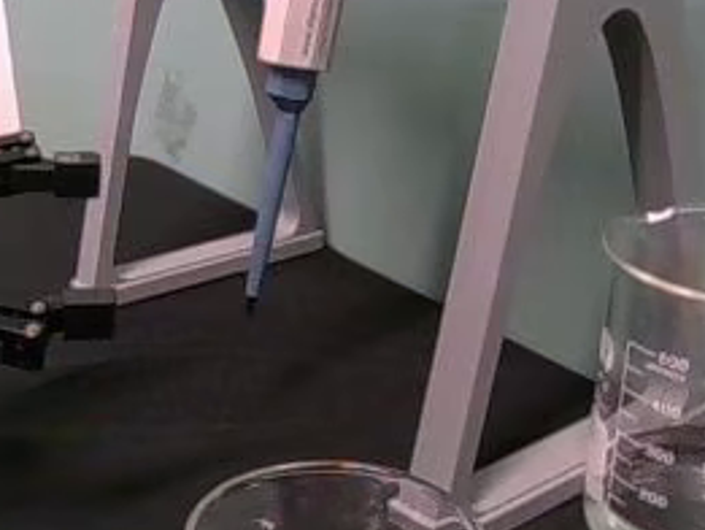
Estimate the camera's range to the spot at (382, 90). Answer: Depth: 61 cm.
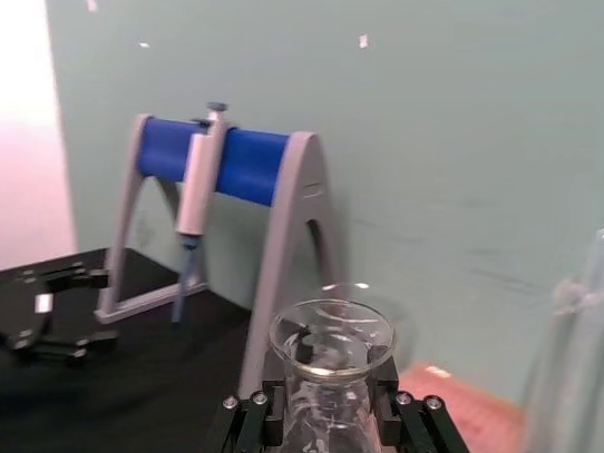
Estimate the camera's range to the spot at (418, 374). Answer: Depth: 42 cm.
